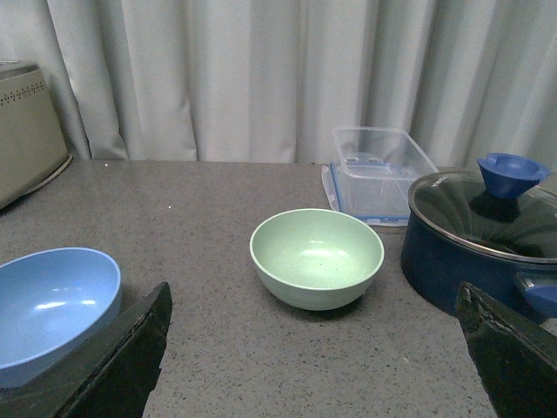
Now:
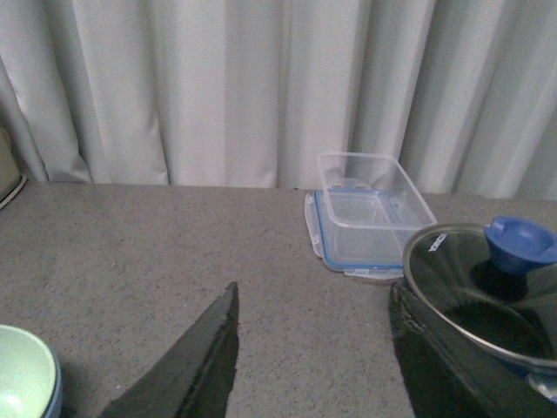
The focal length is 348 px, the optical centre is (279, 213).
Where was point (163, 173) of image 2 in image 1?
[192, 150]
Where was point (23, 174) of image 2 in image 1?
[69, 153]
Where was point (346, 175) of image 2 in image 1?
[360, 150]
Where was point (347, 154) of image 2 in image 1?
[360, 128]
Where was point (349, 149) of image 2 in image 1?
[362, 125]
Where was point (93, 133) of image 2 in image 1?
[132, 113]
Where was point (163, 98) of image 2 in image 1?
[194, 80]
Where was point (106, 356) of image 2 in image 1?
[151, 280]
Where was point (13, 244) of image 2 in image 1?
[66, 204]
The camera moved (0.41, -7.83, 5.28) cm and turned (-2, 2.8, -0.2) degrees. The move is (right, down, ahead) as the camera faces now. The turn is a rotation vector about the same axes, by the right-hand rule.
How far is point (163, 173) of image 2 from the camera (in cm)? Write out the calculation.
Same point in image 1: (192, 150)
Lens distortion: small
Corrected for the turn = (192, 150) rotated by (2, -2.8, 0.2) degrees = (173, 136)
Disparity in y = 136 - 173 = -37 px
Pixels from centre = 136 - 213 = -77 px
Depth = (focal length * move down - pixels from centre * move ahead) / disparity = (348 * (-7.83) - (-77) * 5.28) / (-37) = (-2724.84 - (-406.56)) / (-37) = -2318.28 / (-37) = 62.7 cm
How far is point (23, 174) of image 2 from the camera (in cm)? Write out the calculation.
Same point in image 1: (69, 153)
Lens distortion: small
Corrected for the turn = (69, 153) rotated by (2, -2.8, 0.2) degrees = (44, 137)
Disparity in y = 137 - 174 = -37 px
Pixels from centre = 137 - 213 = -76 px
Depth = (focal length * move down - pixels from centre * move ahead) / disparity = (348 * (-7.83) - (-76) * 5.28) / (-37) = (-2724.84 - (-401.28)) / (-37) = -2323.56 / (-37) = 62.8 cm
